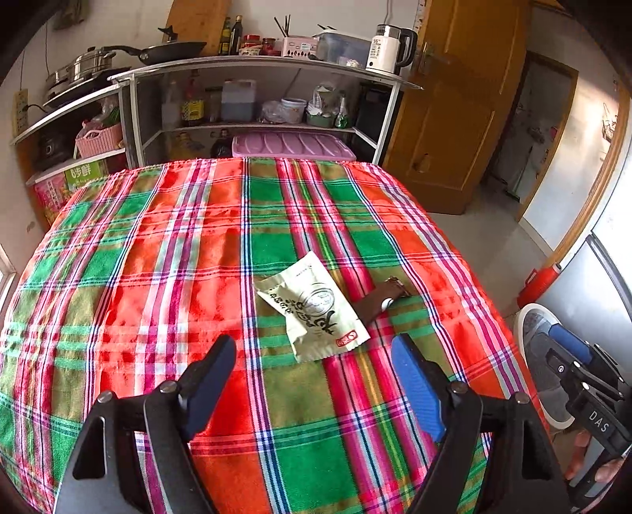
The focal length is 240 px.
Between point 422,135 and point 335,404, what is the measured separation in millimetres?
1263

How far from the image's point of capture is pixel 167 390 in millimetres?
65

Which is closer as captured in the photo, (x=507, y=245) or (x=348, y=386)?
(x=348, y=386)

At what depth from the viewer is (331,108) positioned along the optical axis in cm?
97.2

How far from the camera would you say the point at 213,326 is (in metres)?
0.163

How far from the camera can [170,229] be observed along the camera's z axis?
8.75 inches

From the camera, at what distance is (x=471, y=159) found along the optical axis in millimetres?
1132

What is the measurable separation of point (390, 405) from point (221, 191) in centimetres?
28.7

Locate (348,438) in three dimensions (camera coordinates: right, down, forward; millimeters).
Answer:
(23, 105, 126)

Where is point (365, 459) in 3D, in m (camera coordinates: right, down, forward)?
(0.033, 0.117, 0.116)

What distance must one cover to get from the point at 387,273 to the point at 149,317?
0.216 meters

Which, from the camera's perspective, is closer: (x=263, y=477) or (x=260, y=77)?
(x=263, y=477)

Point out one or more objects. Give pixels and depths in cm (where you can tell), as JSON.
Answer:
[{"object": "grey fridge", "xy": [608, 292]}, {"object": "pale green snack wrapper", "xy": [313, 306], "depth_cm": 18.2}, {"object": "metal shelf", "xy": [252, 67], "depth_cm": 82.9}, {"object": "plaid tablecloth", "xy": [166, 253], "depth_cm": 20.2}, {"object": "pink lidded box", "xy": [292, 144], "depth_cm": 96.5}, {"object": "brown wrapper", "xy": [381, 297], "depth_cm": 19.1}]

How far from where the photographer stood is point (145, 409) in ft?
0.179

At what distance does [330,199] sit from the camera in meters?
0.305

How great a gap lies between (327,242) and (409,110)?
1054mm

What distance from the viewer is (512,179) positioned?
2325mm
